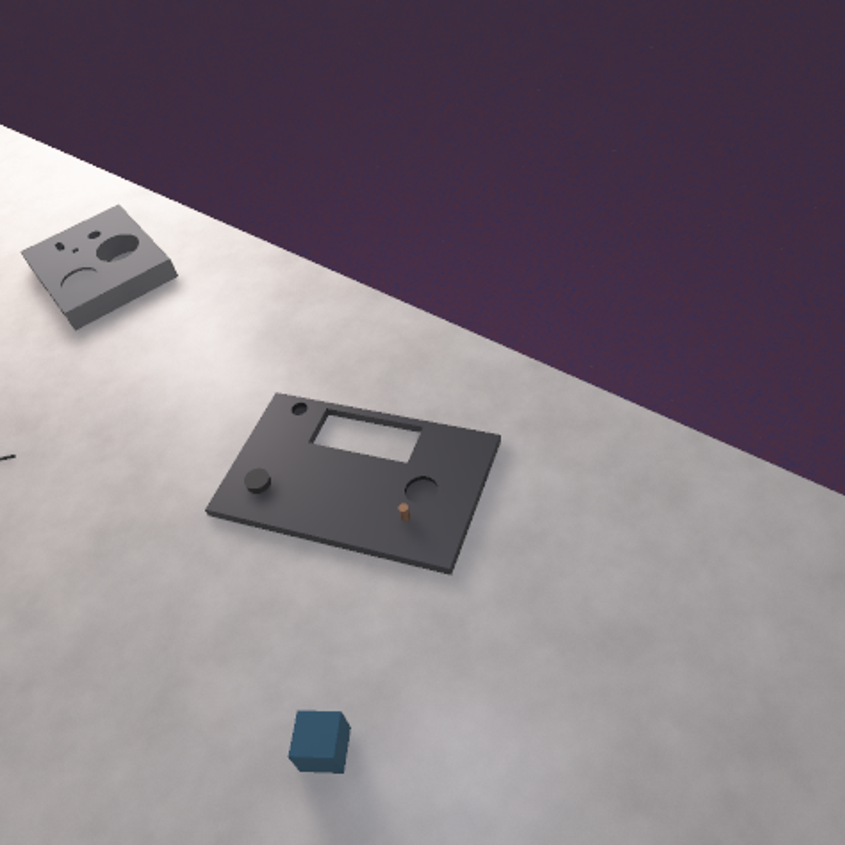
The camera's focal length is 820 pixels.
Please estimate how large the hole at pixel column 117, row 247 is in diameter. 0.04 m
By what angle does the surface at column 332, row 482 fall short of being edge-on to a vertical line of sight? 90°
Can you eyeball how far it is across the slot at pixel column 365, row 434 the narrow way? 0.04 m
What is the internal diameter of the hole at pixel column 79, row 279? 0.04 m
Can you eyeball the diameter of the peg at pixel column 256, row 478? 0.02 m
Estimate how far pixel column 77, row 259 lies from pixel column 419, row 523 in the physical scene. 0.49 m
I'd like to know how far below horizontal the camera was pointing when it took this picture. 49°
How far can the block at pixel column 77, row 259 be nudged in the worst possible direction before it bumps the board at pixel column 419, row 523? 0.22 m
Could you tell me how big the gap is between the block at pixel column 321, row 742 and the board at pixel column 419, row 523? 0.12 m
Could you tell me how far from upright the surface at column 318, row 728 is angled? 90°
